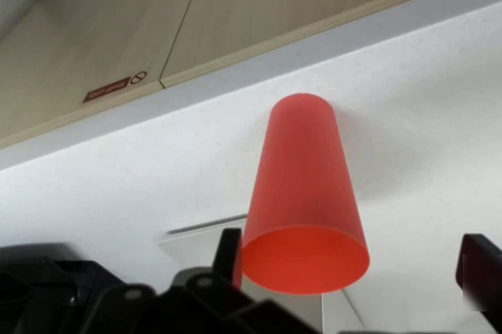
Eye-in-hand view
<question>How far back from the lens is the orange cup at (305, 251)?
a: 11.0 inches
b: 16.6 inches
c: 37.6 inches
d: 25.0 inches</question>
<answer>a</answer>
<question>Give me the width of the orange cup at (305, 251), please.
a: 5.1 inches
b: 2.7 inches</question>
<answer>b</answer>
